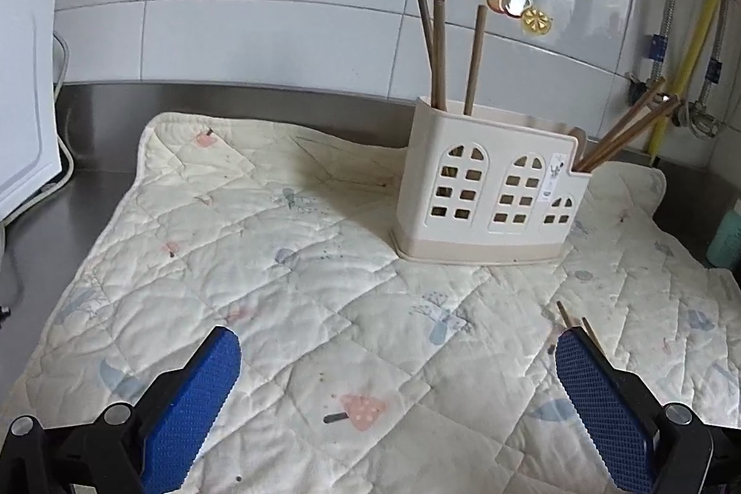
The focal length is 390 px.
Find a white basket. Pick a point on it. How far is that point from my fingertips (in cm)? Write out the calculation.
Where the fingertips would meet: pixel (397, 321), depth ≈ 13.1 cm
White basket: pixel (491, 190), depth ≈ 34.7 cm
Ahead = object depth - fingertip depth = 34.7 - 13.1 = 21.6 cm
Right of the fingertips ≈ 8.4 cm
Down from the fingertips ≈ -6.0 cm
Total distance = √(ahead² + right² + down²) = √(21.6² + 8.4² + (-6.0)²) = 23.9 cm
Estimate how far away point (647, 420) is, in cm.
6.3
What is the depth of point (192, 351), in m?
0.220
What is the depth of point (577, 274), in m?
0.396
